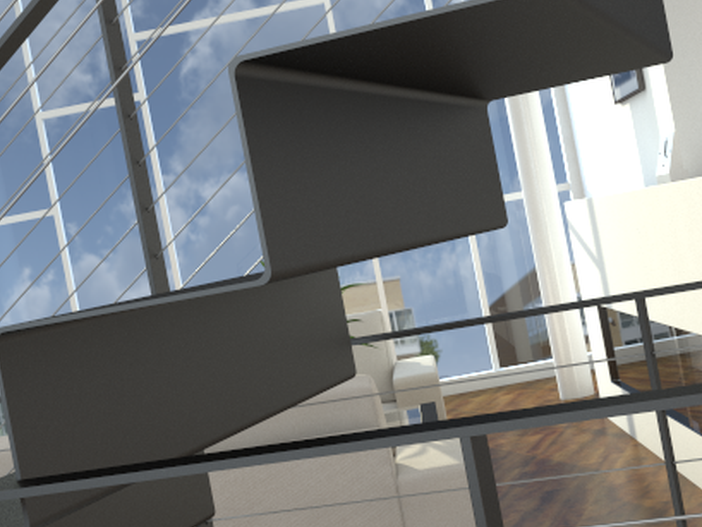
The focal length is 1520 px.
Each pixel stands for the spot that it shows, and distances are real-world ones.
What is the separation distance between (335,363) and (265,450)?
91 centimetres

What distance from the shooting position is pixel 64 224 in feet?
25.4

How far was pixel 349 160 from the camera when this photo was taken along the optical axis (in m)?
1.38

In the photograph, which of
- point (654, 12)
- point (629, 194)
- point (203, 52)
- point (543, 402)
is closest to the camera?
point (654, 12)

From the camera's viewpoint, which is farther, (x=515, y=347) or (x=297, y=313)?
(x=515, y=347)

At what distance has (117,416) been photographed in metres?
1.39

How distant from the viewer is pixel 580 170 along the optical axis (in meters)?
7.57

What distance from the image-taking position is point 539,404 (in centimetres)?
667

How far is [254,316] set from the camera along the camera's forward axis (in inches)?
69.4

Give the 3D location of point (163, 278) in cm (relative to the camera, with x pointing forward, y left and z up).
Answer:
(215, 27, -2)

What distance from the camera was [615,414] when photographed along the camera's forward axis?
3.31 feet

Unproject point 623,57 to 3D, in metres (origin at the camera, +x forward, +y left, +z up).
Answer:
(1.74, -0.31, 0.23)

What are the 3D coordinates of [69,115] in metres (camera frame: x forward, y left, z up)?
(7.72, 1.44, 0.76)

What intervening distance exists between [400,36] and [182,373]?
0.51m

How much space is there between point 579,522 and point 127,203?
4.16 m

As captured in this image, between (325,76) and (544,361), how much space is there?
21.2ft

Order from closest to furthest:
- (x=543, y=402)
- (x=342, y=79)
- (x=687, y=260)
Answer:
1. (x=342, y=79)
2. (x=687, y=260)
3. (x=543, y=402)

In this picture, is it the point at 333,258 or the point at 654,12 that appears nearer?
the point at 333,258

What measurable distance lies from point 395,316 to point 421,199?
20.1ft

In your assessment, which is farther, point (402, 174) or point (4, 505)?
point (402, 174)

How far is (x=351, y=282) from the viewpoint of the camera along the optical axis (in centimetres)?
771

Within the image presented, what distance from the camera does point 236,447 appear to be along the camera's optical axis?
130 inches

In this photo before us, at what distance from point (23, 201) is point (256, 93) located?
675 centimetres
